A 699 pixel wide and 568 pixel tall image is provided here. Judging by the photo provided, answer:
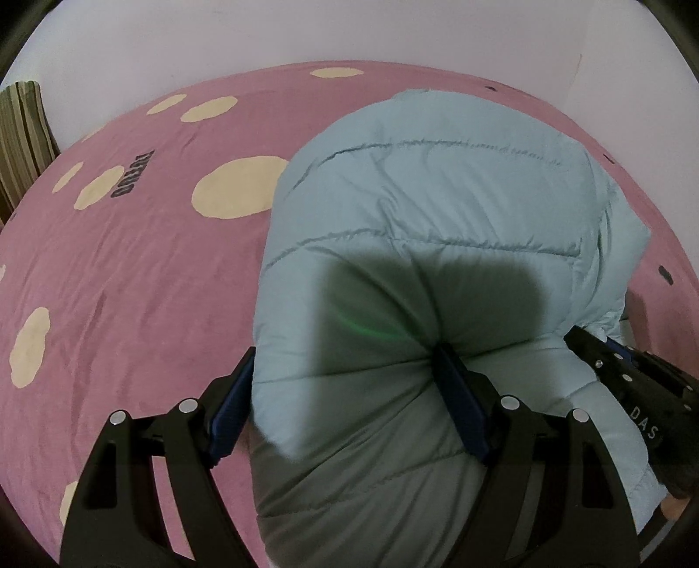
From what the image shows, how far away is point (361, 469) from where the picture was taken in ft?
0.239

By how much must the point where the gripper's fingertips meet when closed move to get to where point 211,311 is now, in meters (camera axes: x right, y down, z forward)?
(-0.084, -0.017, 0.018)

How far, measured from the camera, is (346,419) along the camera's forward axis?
0.081m

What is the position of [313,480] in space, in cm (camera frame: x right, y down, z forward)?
(-1.1, 6.4, 6.9)

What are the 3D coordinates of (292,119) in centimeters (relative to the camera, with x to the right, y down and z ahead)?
(-7.2, -20.6, 29.0)

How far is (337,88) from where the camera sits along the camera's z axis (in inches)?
14.06

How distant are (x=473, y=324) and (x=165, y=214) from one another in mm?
254

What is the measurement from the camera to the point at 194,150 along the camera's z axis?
0.264 metres

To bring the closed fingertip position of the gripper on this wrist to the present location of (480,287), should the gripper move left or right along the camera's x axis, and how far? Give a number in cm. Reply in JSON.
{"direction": "right", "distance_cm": 5.2}

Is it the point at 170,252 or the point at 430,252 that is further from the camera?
the point at 170,252

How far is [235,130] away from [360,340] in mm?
327

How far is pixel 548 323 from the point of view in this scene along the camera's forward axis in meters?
0.104

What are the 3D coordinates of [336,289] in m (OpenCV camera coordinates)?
(-0.004, 0.002, 0.089)

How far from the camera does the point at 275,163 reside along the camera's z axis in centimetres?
23.6

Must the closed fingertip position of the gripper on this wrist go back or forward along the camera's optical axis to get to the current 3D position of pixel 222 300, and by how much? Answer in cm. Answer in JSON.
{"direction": "forward", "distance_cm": 2.2}

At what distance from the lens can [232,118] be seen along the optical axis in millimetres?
306

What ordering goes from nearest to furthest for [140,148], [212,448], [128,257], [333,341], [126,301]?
[212,448] < [333,341] < [126,301] < [128,257] < [140,148]

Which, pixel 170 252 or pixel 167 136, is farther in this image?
pixel 167 136

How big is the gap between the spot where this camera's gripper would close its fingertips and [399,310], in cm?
4.7

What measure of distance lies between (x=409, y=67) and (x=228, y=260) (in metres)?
0.627

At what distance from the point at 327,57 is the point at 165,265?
2.020ft

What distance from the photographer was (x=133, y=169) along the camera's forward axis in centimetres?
25.5

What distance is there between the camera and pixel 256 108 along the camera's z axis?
32.0cm

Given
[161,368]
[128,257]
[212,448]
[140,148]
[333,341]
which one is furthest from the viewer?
[140,148]

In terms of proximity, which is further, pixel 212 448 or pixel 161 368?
pixel 161 368

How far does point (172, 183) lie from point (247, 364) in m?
0.240
